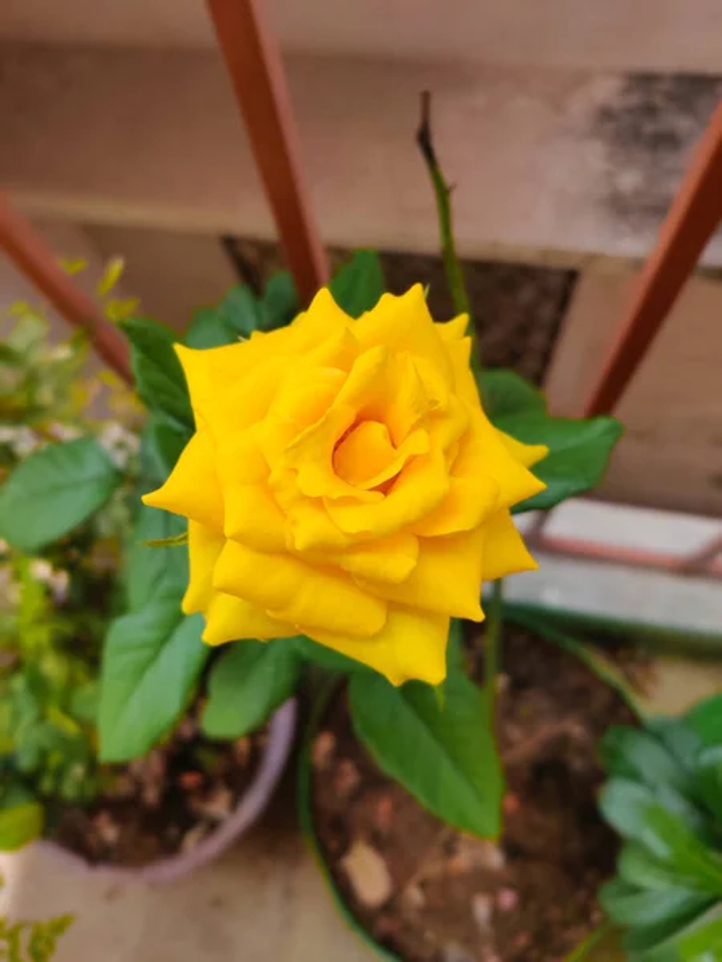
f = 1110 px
The distance separating the small pebble at (368, 874) and the rose stem at (459, 307) is roughly 0.318 meters.
In this photo, of the small pebble at (368, 874) and the yellow rose, the more distant one is the small pebble.
The Euclidean distance from the yellow rose at (347, 485) to the spot at pixel (153, 44) measures 0.249 meters.
